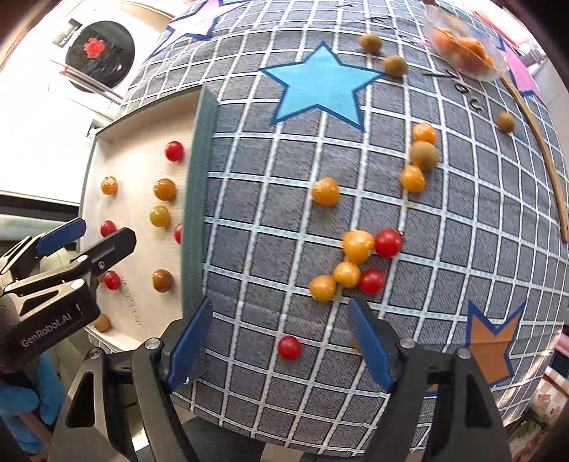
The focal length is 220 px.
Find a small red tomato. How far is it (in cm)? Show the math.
Pixel: (289, 347)
Edge pixels: (277, 347), (301, 347)
Size in the image = 301 - 277 = 24 px
Real size ~ 1.9 cm
Depth = focal length * real size / size in the image = 220 * 1.9 / 24 = 17.4 cm
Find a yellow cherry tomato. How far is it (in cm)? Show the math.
Pixel: (323, 286)
Edge pixels: (313, 297), (333, 278)
Size in the image = sqrt((333 - 313)**2 + (297 - 278)**2) = 28 px
Real size ~ 2.1 cm
Depth = focal length * real size / size in the image = 220 * 2.1 / 28 = 16.5 cm
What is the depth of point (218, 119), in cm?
19.9
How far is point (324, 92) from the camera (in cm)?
17.4
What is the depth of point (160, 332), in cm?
20.5
